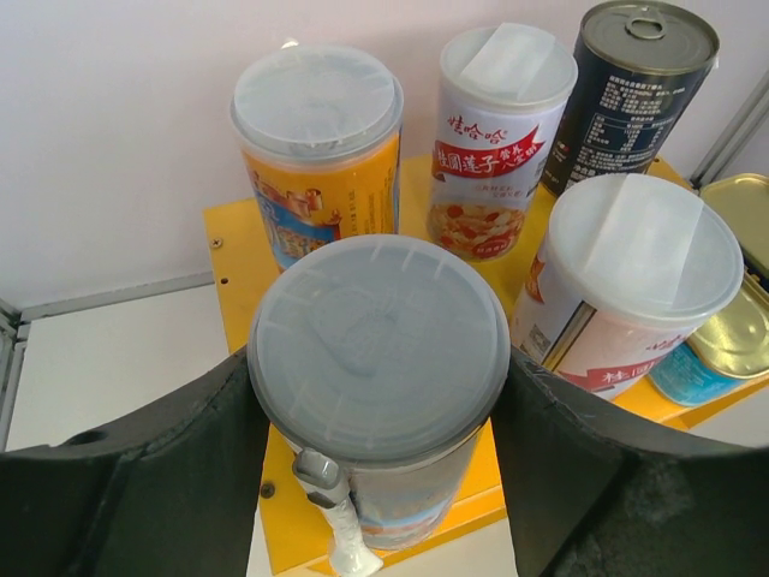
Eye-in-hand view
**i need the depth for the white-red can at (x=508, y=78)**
217 millimetres

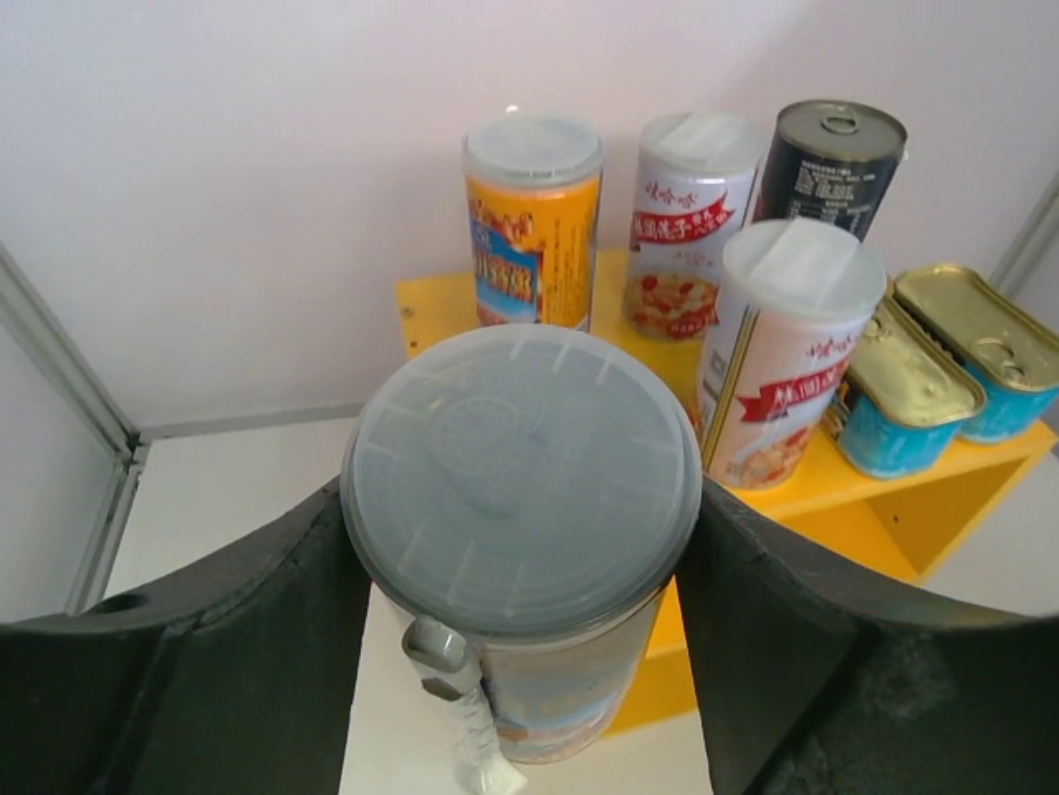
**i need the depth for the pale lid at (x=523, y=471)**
113 millimetres

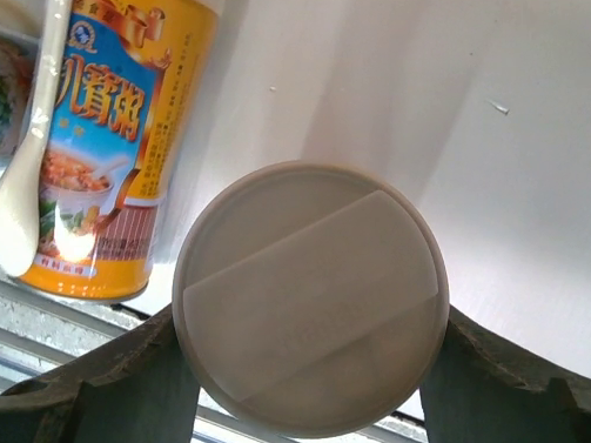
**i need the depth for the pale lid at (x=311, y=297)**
107 millimetres

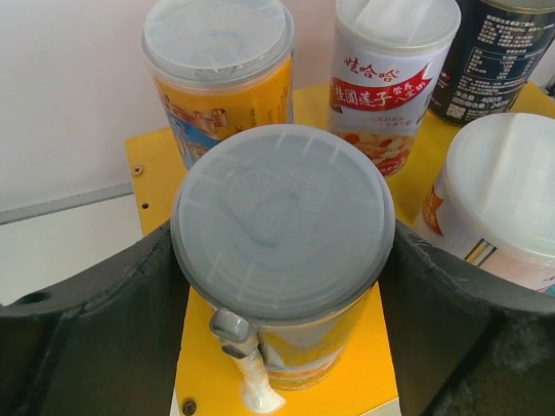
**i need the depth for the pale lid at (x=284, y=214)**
115 millimetres

